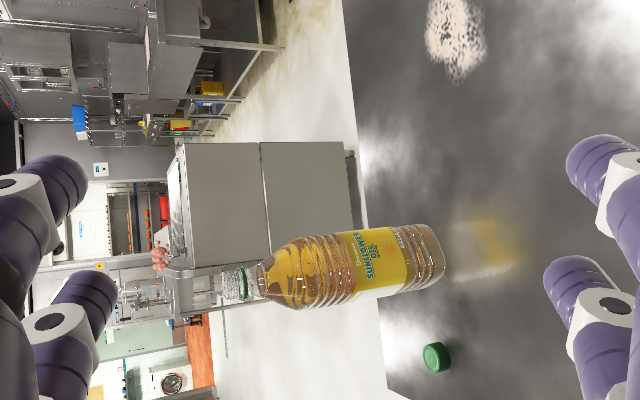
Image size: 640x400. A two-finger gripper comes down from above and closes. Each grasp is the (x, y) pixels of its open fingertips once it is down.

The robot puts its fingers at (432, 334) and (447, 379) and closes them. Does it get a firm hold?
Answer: Yes

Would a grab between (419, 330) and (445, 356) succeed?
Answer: No

